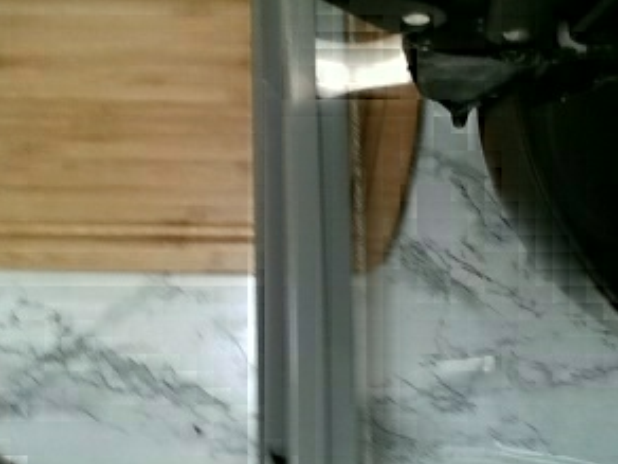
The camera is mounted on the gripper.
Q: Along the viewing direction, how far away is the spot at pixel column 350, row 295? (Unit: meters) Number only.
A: 0.249
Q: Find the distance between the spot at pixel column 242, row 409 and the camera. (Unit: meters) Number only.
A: 0.319
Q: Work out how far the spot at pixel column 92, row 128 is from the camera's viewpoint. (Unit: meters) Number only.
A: 0.326
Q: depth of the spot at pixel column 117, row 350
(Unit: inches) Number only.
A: 12.9
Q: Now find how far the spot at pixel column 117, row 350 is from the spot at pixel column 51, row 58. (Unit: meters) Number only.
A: 0.146
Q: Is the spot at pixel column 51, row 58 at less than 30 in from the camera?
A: yes
